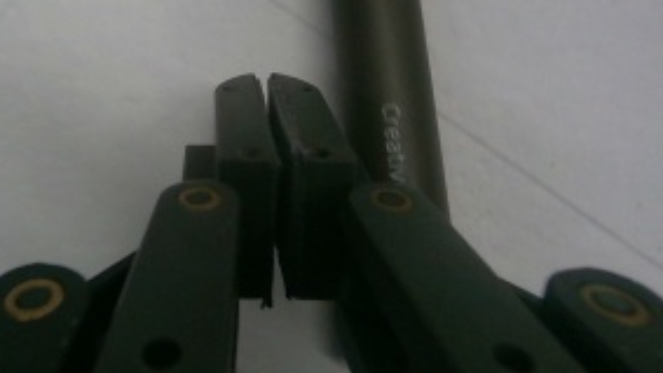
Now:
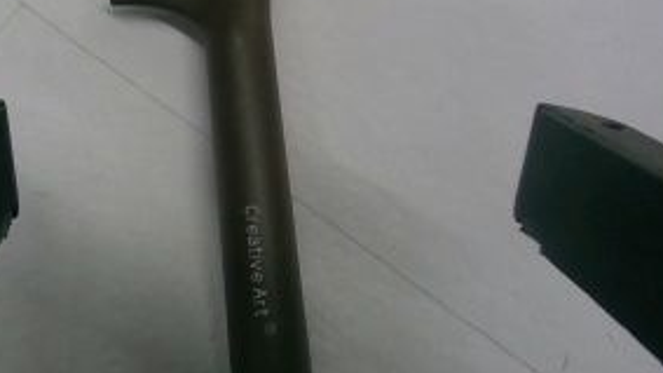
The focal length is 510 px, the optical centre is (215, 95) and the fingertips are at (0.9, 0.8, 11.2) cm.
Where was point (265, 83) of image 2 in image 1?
out of view
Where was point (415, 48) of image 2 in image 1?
out of view
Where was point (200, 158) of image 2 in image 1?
[314, 59]
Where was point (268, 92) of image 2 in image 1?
out of view
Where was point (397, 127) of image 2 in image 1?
[558, 22]
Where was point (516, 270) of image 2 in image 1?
out of view
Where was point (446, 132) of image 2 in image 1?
[623, 28]
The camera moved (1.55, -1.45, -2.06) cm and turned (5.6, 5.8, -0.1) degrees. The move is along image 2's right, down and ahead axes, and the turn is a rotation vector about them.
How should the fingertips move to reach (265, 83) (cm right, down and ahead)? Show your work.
Match in image 1: out of view, so can't triangulate
Estimated depth ≈ 13.9 cm
Right of the camera = (x - centre x) × depth / focal length = (265 - 215) × 13.9 / 510 = 1.4 cm
Down from the camera = (y - centre y) × depth / focal length = (83 - 95) × 13.9 / 510 = -0.3 cm
Offset = (right, down, depth) - fingertips = (1.4, -0.3, 13.9) - (0.9, 0.8, 11.2) = (0.5, -1.1, 2.7) cm
Between the fingers? no
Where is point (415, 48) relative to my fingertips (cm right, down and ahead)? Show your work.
Match in image 1: out of view, so can't triangulate
Estimated depth ≈ 15.3 cm
Right of the camera = (x - centre x) × depth / focal length = (415 - 215) × 15.3 / 510 = 6.0 cm
Down from the camera = (y - centre y) × depth / focal length = (48 - 95) × 15.3 / 510 = -1.4 cm
Offset = (right, down, depth) - fingertips = (6.0, -1.4, 15.3) - (0.9, 0.8, 11.2) = (5.1, -2.2, 4.1) cm
Between the fingers? no
